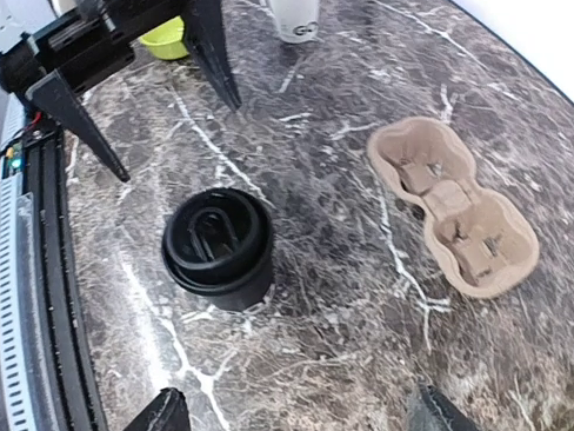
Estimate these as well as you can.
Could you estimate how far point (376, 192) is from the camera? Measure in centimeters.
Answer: 43.6 cm
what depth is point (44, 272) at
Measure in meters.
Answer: 0.425 m
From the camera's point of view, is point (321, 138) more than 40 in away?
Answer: No
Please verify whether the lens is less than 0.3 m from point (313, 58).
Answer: No
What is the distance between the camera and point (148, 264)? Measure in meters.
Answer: 0.418 m
